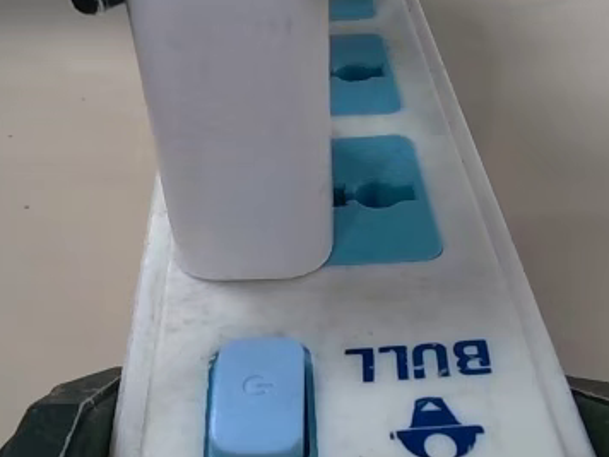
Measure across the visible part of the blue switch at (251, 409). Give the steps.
Actual span: about 1.1 cm
Edge pixels: (209, 409), (310, 409)
Span in pixels = 310 - 209 = 101 px
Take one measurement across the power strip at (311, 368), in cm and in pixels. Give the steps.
Actual span: about 5.6 cm
Edge pixels: (112, 446), (527, 286)
Span in pixels = sqrt((527 - 112)^2 + (446 - 286)^2) = 445 px
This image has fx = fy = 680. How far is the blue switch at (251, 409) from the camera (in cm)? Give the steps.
Distance from the camera = focal length * actual span / span in pixels = 680 * 1.1 / 101 = 7.4 cm
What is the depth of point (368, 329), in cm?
8.3
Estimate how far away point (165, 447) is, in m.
0.07
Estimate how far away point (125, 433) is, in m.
0.08
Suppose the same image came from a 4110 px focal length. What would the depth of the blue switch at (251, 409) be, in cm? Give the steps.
Distance from the camera = focal length * actual span / span in pixels = 4110 * 1.1 / 101 = 44.8 cm
